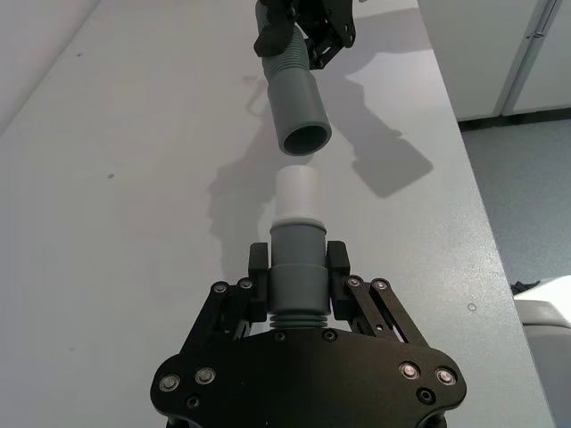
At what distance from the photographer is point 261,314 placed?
149 millimetres

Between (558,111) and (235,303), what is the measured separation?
5.257 feet

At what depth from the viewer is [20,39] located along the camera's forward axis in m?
0.400

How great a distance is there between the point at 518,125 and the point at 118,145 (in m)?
1.412

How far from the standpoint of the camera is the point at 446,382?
0.102m

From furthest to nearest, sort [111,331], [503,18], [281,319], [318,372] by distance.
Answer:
[503,18] > [111,331] > [281,319] > [318,372]

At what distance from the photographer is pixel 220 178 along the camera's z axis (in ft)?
0.930

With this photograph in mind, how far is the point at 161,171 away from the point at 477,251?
24.7 centimetres

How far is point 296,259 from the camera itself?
158mm

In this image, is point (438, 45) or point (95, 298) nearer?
point (95, 298)

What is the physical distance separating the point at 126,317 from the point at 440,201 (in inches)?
8.96

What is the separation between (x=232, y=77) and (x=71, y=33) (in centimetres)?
26.8

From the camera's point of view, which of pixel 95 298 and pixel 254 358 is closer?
pixel 254 358

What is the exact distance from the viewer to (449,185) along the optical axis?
0.258m

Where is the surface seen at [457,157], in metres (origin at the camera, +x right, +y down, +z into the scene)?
(0.135, -0.045, 0.273)

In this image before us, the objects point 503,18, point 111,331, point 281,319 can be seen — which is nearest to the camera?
point 281,319

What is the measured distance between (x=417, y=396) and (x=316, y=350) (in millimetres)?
31

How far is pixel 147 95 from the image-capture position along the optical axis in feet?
1.176

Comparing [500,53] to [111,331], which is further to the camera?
[500,53]

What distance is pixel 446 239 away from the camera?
233 mm

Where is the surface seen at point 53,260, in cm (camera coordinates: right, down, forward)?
(-16.9, 3.3, 25.4)

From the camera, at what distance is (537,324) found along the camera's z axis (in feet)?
1.844

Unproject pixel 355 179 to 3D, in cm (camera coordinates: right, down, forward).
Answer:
(5.4, -2.7, 27.0)
